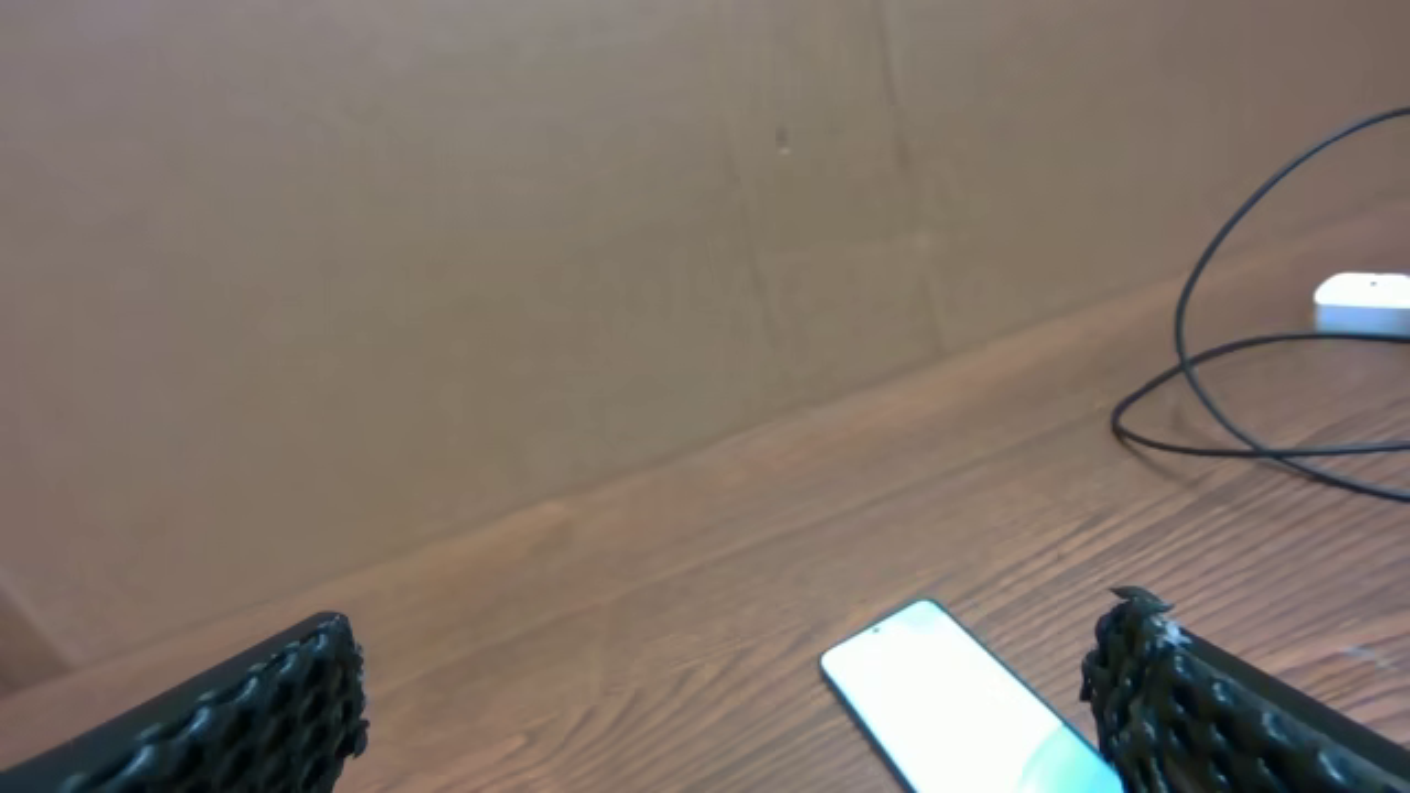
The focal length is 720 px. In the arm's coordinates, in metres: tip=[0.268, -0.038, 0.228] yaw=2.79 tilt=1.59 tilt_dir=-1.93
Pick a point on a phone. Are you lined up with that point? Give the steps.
Phone: at (957, 719)
Going straight down, the gripper lands: below the picture
Gap right in the picture ≈ 0.059 m
Gap up in the picture ≈ 0.169 m
Picture right, in the arm's axes = (cos(yaw), sin(yaw)) = (cos(2.79), sin(2.79)) = (-0.939, 0.344)
Picture up, in the arm's axes = (-sin(yaw), cos(yaw)) = (-0.344, -0.939)
Move = gap right · picture right + gap up · picture up = 0.059 · (-0.939, 0.344) + 0.169 · (-0.344, -0.939) = (-0.114, -0.138) m
New position = tip + move = (0.268, -0.038) + (-0.114, -0.138) = (0.154, -0.176) m
Distance to move = √((-0.114)² + (-0.138)²) = 0.179 m
Lined up (within 0.02 m)? 0.179 ≥ 0.02, so no
